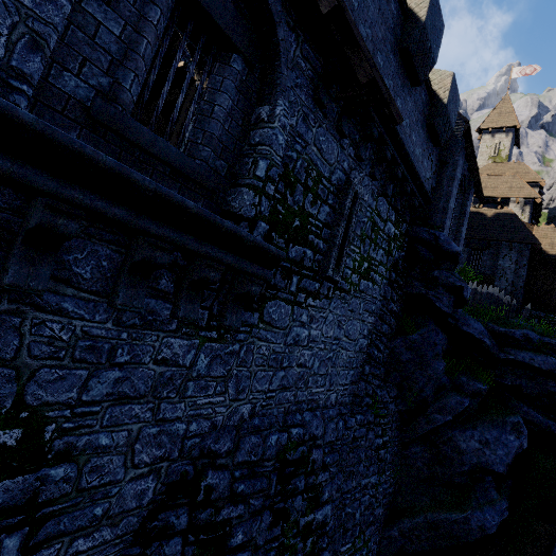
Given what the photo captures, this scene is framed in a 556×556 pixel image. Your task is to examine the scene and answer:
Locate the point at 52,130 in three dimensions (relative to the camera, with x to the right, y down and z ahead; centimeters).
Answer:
(-178, -117, 268)

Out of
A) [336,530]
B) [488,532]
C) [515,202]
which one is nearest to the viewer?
[336,530]

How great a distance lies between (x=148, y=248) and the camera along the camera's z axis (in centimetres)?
372

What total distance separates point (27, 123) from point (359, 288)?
7944 millimetres

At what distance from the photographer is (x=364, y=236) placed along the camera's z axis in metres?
8.93

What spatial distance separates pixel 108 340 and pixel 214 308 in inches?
61.4

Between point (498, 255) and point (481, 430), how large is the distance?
1493cm

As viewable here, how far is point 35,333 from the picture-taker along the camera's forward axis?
3.43 m

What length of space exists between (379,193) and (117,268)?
7.43m

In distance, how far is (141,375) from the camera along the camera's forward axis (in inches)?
174

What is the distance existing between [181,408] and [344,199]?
17.5 feet

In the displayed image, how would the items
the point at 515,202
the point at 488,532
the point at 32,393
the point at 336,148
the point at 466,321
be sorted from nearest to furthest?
1. the point at 32,393
2. the point at 336,148
3. the point at 488,532
4. the point at 466,321
5. the point at 515,202

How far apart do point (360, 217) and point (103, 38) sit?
6.43 metres

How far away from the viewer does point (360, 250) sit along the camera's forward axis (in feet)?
29.0

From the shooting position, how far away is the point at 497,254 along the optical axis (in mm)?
22865

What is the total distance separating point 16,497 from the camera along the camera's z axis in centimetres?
359

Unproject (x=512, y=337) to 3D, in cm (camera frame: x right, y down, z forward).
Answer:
(1014, 254, 1448)

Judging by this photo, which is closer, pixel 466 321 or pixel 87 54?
pixel 87 54

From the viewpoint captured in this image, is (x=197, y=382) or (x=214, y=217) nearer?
(x=214, y=217)

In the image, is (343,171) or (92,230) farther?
(343,171)

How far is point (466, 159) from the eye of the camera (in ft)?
52.8

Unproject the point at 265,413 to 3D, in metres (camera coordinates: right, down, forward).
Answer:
(-0.23, 2.59, 6.69)

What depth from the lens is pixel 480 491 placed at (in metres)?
11.7
